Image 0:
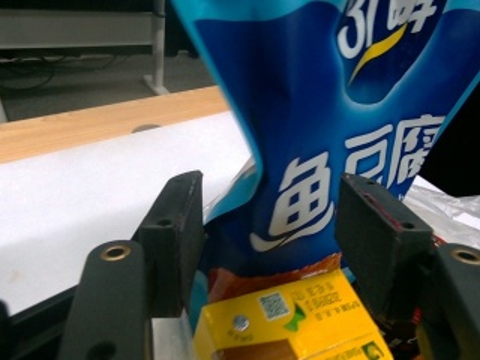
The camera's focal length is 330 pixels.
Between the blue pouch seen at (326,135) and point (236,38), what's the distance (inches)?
Roughly 2.0 inches
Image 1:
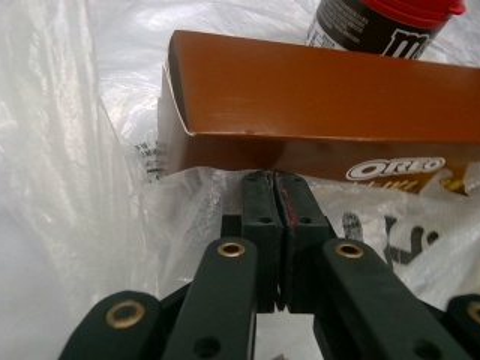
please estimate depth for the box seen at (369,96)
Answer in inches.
Roughly 4.0 inches
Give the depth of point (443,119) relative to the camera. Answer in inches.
Roughly 4.2 inches
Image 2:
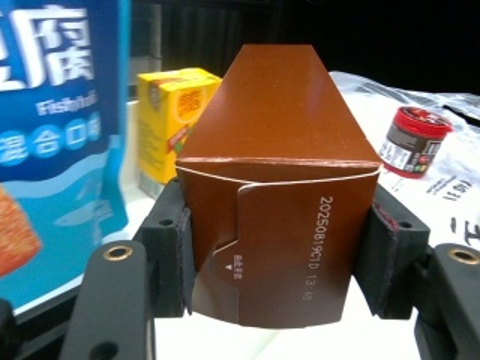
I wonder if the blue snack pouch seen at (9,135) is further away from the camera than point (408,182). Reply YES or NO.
NO
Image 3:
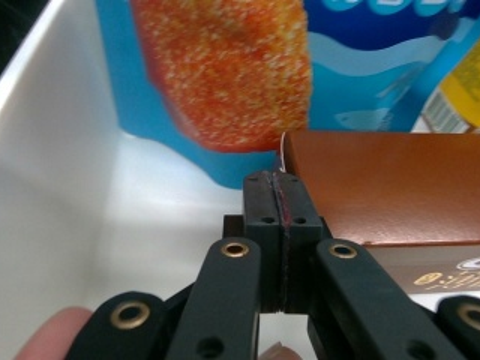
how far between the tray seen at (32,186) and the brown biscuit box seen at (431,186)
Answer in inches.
Roughly 4.7 inches
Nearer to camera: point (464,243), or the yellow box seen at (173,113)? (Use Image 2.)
The yellow box seen at (173,113)
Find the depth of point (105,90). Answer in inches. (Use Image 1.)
Roughly 6.0 inches
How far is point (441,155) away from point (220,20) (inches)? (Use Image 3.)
Roughly 3.4 inches
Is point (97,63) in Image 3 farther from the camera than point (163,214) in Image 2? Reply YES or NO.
YES
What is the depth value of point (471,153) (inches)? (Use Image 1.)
Roughly 4.3 inches
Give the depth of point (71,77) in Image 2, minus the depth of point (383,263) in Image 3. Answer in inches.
2.9 inches
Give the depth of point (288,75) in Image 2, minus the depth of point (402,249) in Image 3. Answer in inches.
3.3 inches
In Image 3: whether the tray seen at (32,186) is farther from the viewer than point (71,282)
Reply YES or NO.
NO
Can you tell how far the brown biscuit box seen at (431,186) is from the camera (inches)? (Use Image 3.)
Roughly 3.8 inches
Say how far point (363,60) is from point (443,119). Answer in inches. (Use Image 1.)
Roughly 1.4 inches
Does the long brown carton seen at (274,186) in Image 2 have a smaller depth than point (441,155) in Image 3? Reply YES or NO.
YES
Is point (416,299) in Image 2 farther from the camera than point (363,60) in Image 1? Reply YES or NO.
NO
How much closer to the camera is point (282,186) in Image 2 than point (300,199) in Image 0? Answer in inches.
1.6 inches
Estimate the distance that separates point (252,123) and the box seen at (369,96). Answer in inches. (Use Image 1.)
Roughly 1.7 inches
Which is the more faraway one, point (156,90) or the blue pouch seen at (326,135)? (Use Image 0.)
Point (156,90)
